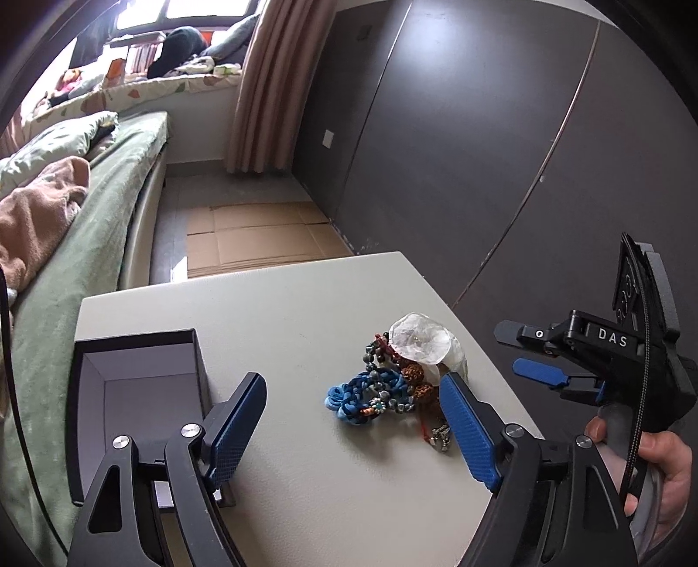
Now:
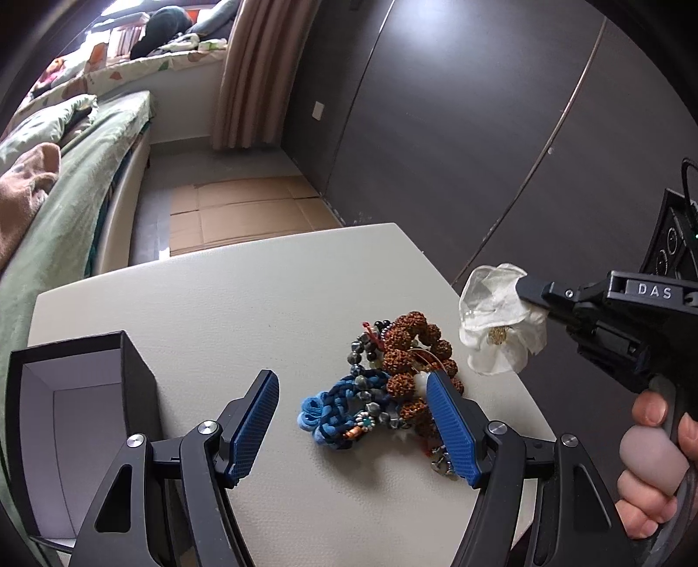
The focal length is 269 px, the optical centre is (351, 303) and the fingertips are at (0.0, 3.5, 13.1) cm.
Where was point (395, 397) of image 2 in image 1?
[408, 382]
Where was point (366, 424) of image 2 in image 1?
[378, 407]
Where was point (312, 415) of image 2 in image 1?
[336, 399]
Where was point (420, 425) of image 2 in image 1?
[424, 404]
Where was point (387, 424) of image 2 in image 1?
[395, 408]
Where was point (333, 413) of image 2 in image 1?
[352, 398]
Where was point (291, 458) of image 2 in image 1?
[318, 433]
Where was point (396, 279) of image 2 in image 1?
[401, 300]
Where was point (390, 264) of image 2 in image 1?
[395, 288]
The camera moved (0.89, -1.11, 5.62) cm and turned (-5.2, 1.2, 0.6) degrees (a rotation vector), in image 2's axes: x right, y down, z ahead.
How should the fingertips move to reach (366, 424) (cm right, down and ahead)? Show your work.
Same point in image 1: (378, 407)
Lens distortion: small
With the camera's turn undone = (378, 407) rotated by (5.2, -1.2, -0.6) degrees = (373, 379)
Parallax in y = 379 − 424 = -45 px
Pixels from centre = 379 − 303 = 76 px
Depth = (focal length × move down − pixels from centre × move ahead) ÷ parallax = (269 × (-1.11) − 76 × 5.62) ÷ (-45) = (-298.59 − 427.12) ÷ (-45) = -725.71 ÷ (-45) = 16.1 cm
Right of the camera ≈ 1.0 cm
Down from the camera ≈ 7.8 cm
From the fingertips = (right, down, depth) − fingertips = (1.0, 7.8, 16.1) − (0.0, 3.5, 13.1) = (1.0, 4.3, 3.0) cm
Between the fingers? no
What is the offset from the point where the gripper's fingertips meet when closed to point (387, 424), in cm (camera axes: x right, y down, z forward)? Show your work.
Same point in image 1: (395, 408)
Lens distortion: small
With the camera's turn undone = (395, 408) rotated by (5.2, -1.2, -0.6) degrees = (389, 380)
Parallax in y = 380 − 424 = -44 px
Pixels from centre = 380 − 303 = 77 px
Depth = (focal length × move down − pixels from centre × move ahead) ÷ parallax = (269 × (-1.11) − 77 × 5.62) ÷ (-44) = (-298.59 − 432.74) ÷ (-44) = -731.33 ÷ (-44) = 16.6 cm
Right of the camera ≈ 2.4 cm
Down from the camera ≈ 8.1 cm
From the fingertips = (right, down, depth) − fingertips = (2.4, 8.1, 16.6) − (0.0, 3.5, 13.1) = (2.4, 4.6, 3.5) cm
Between the fingers? no
